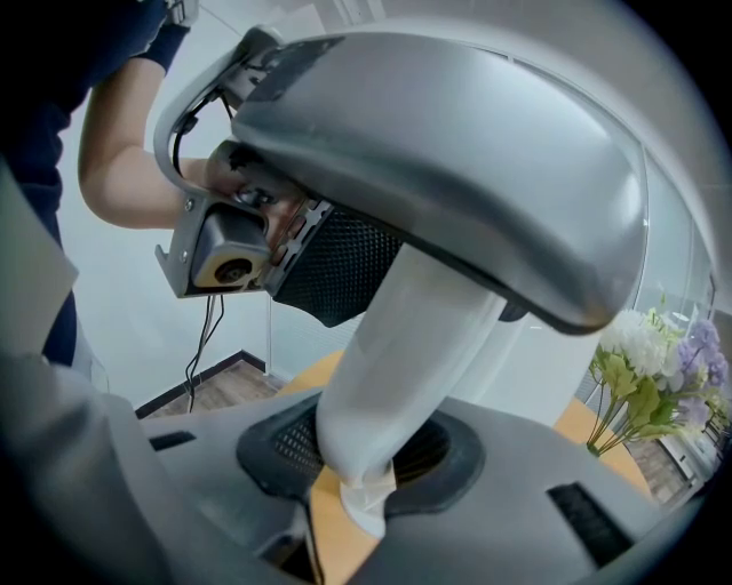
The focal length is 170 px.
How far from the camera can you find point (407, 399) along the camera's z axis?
0.05 meters

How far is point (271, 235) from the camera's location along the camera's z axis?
0.12 m

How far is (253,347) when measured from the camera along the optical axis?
99.6 centimetres

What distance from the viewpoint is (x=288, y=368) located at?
0.94 metres

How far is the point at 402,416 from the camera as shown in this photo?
5.4 centimetres

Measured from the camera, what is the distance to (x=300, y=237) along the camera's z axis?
122 mm
